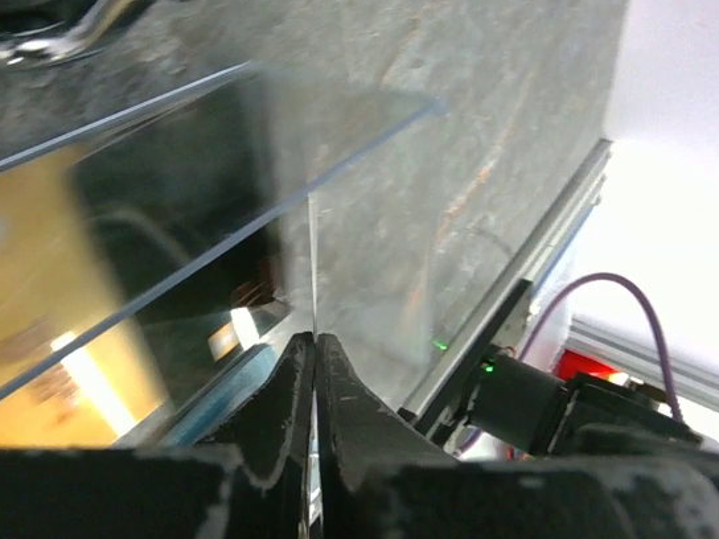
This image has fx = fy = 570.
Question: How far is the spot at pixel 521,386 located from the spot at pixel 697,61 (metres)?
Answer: 0.324 meters

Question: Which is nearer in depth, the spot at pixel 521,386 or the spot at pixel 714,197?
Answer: the spot at pixel 521,386

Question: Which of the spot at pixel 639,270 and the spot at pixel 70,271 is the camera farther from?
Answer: the spot at pixel 639,270

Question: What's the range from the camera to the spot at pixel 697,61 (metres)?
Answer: 0.505 meters

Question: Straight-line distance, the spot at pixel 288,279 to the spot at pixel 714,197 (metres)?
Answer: 0.520 meters

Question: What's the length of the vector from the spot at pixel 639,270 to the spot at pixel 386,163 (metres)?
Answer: 0.534 meters

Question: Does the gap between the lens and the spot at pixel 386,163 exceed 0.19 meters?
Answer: yes

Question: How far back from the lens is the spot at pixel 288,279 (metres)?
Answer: 0.216 meters

